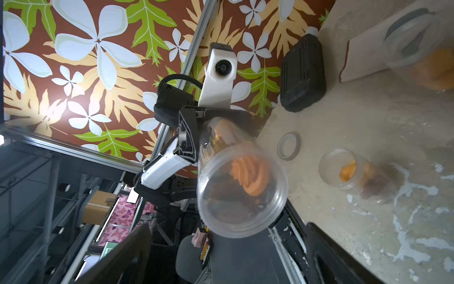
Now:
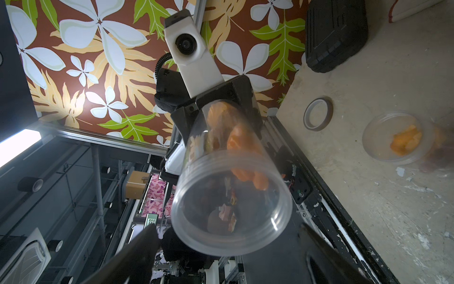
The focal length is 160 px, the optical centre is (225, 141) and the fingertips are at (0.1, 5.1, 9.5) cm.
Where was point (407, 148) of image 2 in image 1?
[349, 176]
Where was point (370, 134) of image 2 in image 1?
[325, 164]
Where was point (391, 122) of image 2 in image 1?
[339, 157]
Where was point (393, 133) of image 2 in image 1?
[341, 165]
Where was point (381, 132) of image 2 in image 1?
[333, 164]
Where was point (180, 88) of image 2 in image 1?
[179, 103]
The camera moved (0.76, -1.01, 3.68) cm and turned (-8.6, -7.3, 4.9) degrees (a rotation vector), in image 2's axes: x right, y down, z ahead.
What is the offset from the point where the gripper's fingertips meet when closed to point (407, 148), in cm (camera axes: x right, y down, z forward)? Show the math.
Same point in image 1: (349, 176)
Lens distortion: small
With the camera's turn undone = (349, 176) rotated by (8.6, 7.3, -4.9) degrees = (385, 141)
Shift in x = 385 - 407 = -22 px
Pixels from centre = 385 - 225 = 160 px
Depth = (focal length × move right - pixels from centre × move ahead) / shift = (160 × 0.76 - 160 × 3.68) / (-22) = (121.6 - 588.8) / (-22) = -467.2 / (-22) = 21.2 cm
Right of the camera = (x - centre x) × depth / focal length = (407 - 225) × 21.2 / 160 = 24.1 cm
Down from the camera = (y - centre y) × depth / focal length = (148 - 141) × 21.2 / 160 = 0.9 cm
From the fingertips = (right, down, depth) - fingertips = (24.1, 0.9, 21.2) - (0.1, 5.1, 9.5) = (24.0, -4.2, 11.7) cm
If I closed now, would that point be between the fingertips? no
